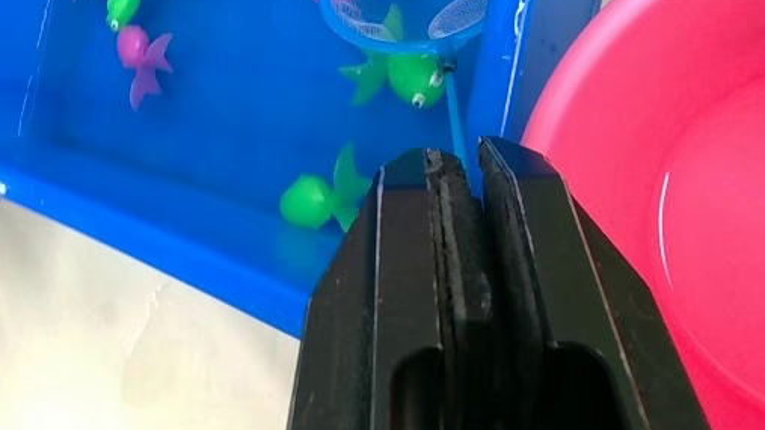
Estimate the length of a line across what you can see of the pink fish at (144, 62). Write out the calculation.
Real size ≈ 3.0 cm
Edges: (144, 30), (144, 97)
Size in the image = 97 - 30 = 67 px
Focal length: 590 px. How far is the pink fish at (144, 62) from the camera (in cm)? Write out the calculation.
Depth = focal length · real size / size in the image = 590 · 3.0 / 67 = 26.4 cm
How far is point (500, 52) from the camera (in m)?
0.117
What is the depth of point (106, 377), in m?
0.268
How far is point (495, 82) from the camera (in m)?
0.116
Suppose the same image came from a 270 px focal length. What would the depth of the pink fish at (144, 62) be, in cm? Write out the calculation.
Depth = focal length · real size / size in the image = 270 · 3.0 / 67 = 12.1 cm
